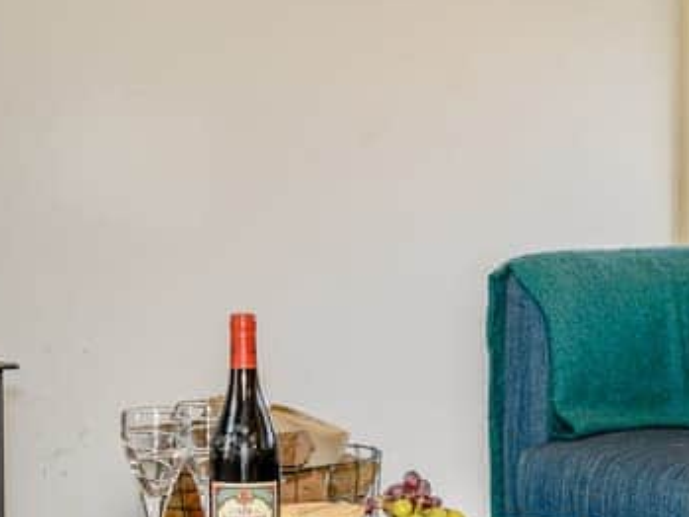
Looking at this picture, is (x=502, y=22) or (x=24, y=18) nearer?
(x=24, y=18)

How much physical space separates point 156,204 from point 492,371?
0.79 meters

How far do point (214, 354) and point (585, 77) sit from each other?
1.20 m

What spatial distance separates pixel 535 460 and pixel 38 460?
3.23 feet

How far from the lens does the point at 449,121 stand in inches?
157

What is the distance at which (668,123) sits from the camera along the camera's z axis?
4386 millimetres

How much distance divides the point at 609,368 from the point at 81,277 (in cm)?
104

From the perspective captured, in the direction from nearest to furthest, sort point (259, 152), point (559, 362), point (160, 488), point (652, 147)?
1. point (160, 488)
2. point (559, 362)
3. point (259, 152)
4. point (652, 147)

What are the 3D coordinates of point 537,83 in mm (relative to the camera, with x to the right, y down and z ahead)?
(449, -406, 4137)

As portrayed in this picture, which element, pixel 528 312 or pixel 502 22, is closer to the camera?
pixel 528 312

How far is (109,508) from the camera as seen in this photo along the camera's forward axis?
11.5 ft

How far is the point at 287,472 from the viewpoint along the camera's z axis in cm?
316

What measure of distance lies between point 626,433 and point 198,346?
3.09ft

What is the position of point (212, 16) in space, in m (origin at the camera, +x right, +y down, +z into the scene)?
(-0.27, -0.50, 3.63)

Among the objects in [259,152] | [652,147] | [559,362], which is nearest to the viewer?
[559,362]

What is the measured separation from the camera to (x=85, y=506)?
3.47 metres

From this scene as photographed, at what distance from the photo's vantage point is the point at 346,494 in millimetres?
3233

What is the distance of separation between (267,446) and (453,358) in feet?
6.30

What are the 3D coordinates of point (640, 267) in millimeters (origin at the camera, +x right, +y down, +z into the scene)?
(542, 16, 3271)

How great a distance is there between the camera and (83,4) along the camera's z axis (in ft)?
11.4

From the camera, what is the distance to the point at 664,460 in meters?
2.87

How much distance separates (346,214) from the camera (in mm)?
3834
